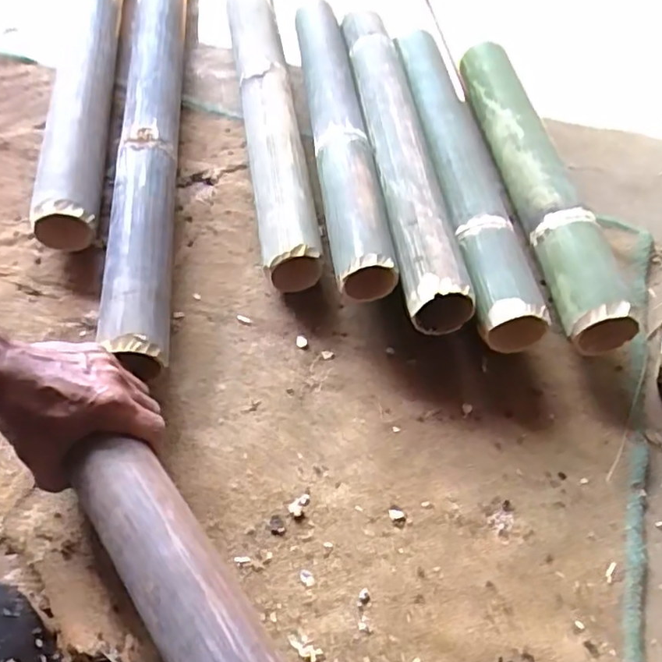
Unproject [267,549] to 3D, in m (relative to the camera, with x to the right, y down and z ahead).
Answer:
(-0.053, 0.181, 0.506)

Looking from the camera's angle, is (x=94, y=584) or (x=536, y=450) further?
(x=536, y=450)

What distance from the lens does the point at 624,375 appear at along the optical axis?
24.62 inches

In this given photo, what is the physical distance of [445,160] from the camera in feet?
2.247

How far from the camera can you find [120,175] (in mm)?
640

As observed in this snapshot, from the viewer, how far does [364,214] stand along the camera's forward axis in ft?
1.938

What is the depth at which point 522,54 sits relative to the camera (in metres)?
1.192

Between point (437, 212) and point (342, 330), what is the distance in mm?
151

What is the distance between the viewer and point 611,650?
1.584 feet

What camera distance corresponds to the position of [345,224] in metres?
0.592

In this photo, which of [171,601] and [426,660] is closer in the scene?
[171,601]

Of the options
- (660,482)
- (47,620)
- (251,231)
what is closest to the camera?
(47,620)

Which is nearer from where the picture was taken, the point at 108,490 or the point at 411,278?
the point at 108,490

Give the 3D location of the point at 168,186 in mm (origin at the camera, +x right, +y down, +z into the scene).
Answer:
(-171, -151, 635)

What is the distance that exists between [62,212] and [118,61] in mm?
316

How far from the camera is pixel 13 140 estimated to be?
2.379ft

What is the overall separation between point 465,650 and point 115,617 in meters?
0.268

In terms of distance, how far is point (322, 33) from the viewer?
76.4cm

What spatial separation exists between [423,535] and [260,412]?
0.182m

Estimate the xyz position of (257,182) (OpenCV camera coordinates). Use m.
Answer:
(-0.081, -0.164, 0.674)

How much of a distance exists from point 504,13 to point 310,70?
0.545 meters

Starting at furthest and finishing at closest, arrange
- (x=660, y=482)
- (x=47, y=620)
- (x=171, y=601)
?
1. (x=660, y=482)
2. (x=47, y=620)
3. (x=171, y=601)

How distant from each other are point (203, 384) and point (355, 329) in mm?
166
